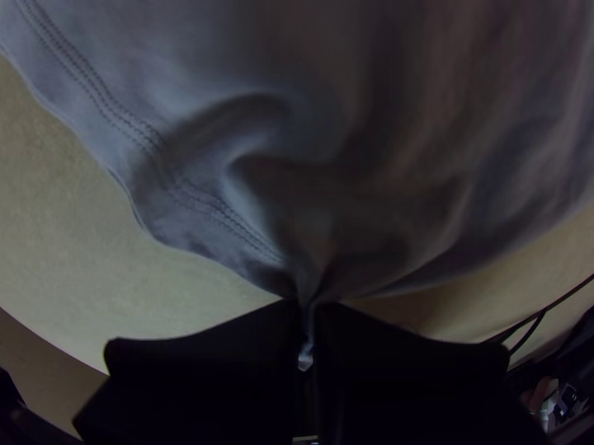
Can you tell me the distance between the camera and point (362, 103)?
63mm

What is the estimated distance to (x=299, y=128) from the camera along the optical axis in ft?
0.23

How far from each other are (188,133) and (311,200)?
4.0cm

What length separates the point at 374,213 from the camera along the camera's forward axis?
0.290 feet

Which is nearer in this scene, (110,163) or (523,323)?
(110,163)

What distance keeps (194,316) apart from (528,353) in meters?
0.39

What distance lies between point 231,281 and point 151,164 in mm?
59

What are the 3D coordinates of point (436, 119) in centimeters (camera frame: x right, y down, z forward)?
(3.7, -2.8, 6.7)

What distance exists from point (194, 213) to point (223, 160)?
0.85 inches

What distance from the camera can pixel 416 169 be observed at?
79 millimetres

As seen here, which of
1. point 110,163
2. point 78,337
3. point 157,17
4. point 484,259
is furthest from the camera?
point 78,337

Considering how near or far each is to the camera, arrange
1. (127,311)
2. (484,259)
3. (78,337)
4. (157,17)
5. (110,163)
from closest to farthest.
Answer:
(157,17)
(110,163)
(484,259)
(127,311)
(78,337)

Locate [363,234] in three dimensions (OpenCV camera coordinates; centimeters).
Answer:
(2.2, 0.4, 9.3)

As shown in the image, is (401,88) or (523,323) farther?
(523,323)

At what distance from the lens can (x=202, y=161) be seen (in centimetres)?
7.4

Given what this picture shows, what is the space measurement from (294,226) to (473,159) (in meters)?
0.06

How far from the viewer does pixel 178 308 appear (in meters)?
0.13

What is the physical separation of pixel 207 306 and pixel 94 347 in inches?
6.08

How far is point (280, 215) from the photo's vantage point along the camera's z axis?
3.32 inches

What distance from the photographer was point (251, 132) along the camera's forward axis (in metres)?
0.07

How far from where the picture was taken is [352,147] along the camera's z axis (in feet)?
0.24

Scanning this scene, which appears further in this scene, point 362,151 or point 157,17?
point 362,151

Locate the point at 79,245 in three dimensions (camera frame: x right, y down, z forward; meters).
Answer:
(-0.097, 0.010, 0.099)
